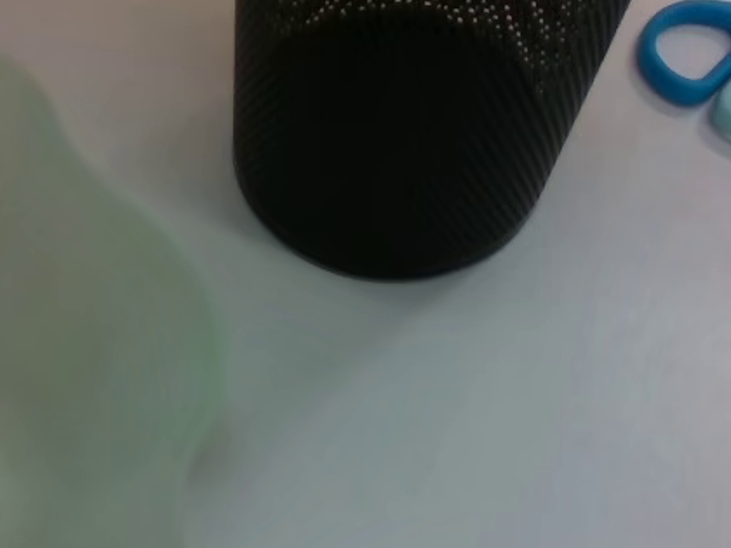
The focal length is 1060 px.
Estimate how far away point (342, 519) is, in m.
0.234
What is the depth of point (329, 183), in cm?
23.5
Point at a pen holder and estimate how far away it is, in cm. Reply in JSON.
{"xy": [413, 86], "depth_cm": 20.3}
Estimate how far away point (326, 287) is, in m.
0.260
